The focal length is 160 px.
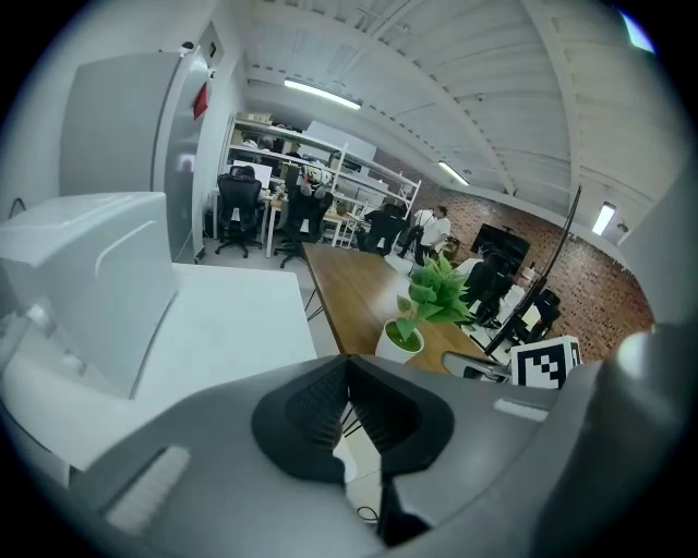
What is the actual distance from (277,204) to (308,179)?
25.12 inches

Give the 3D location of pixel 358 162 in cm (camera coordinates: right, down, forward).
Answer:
(19.2, -245.7, 312.0)

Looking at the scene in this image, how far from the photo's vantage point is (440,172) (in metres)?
4.114

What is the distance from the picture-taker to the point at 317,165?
8.733ft

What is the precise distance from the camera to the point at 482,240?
138.45 inches

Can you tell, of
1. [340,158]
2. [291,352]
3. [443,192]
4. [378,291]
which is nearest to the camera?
[291,352]

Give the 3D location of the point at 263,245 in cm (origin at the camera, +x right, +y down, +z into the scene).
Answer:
(-136.7, -49.8, 242.3)

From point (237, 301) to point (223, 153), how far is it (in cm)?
303.7

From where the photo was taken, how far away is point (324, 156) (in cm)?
311.7

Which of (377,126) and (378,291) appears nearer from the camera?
(378,291)

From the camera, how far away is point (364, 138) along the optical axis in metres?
3.181

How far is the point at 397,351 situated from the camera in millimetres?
348

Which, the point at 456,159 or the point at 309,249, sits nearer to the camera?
the point at 309,249

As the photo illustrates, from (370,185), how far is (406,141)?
152.1cm

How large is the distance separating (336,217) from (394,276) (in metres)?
1.626

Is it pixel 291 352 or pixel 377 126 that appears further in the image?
pixel 377 126

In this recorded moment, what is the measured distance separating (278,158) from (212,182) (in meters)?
1.216

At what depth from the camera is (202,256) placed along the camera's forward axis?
1.703 m

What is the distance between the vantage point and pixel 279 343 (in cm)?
34.8

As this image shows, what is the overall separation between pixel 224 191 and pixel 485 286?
2.956 m

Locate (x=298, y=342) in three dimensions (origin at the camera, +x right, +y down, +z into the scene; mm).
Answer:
(-122, 157, 368)

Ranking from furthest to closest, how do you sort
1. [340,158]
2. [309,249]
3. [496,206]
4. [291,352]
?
[496,206] → [340,158] → [309,249] → [291,352]

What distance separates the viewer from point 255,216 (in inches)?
76.57
